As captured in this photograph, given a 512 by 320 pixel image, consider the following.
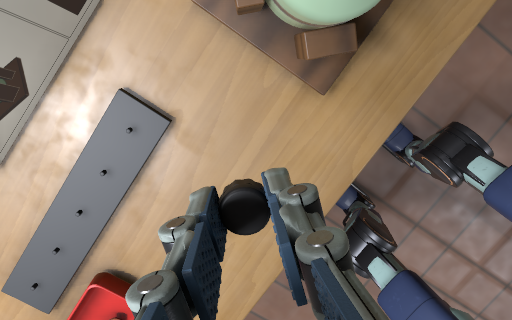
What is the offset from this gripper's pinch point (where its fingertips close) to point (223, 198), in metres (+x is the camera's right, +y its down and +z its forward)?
(-0.010, -0.008, 0.004)

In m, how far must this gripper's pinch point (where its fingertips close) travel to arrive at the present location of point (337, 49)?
0.195

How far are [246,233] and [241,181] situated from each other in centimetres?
2.5

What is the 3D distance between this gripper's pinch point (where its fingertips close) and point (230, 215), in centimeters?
0.9

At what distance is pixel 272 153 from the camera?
40.1 centimetres

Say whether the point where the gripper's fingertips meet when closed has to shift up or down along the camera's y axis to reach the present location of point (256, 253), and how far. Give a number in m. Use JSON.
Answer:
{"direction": "down", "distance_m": 0.085}

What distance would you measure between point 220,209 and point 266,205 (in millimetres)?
22

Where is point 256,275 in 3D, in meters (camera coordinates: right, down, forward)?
(0.001, 0.140, 0.444)

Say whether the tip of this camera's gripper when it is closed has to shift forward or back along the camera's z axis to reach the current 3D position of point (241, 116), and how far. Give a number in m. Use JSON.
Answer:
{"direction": "forward", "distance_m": 0.220}

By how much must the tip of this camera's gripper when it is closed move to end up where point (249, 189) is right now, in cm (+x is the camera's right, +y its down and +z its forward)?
(0.2, -1.3, 0.3)

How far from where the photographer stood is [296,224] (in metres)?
0.125

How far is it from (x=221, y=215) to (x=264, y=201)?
0.071 ft

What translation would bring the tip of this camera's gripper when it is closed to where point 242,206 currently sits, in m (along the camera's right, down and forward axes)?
(-0.001, -0.004, 0.005)

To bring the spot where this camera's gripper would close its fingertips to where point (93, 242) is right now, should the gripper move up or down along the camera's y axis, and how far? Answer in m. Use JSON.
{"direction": "down", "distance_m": 0.066}

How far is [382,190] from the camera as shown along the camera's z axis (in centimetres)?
124.4

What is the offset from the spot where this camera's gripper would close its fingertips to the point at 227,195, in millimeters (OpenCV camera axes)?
(-8, -10, 4)

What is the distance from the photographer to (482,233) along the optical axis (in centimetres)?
130.6

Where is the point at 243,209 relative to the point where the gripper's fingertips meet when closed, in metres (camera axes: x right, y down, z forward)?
(-0.001, -0.003, 0.005)

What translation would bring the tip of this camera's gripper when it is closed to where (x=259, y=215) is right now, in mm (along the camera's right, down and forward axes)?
(7, 0, 6)

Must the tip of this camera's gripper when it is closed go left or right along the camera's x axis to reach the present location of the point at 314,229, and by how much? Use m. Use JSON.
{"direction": "right", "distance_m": 0.023}
